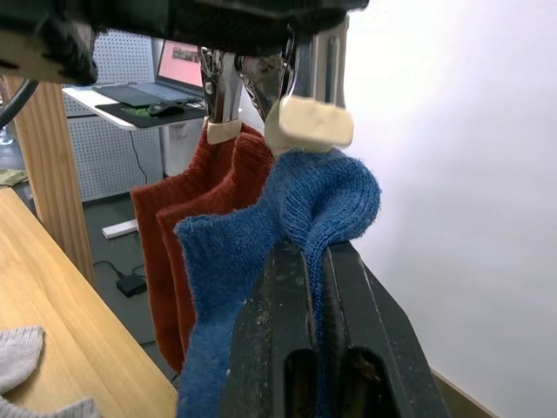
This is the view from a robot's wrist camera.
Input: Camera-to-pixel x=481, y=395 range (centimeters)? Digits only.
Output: 82.7
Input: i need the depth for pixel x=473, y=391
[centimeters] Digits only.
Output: 83.8
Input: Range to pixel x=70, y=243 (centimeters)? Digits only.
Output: 41.6
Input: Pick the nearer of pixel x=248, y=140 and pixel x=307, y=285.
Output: pixel x=307, y=285
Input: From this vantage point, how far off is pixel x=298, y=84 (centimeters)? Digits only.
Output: 8.8
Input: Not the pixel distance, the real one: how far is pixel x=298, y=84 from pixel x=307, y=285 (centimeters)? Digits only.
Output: 5.1
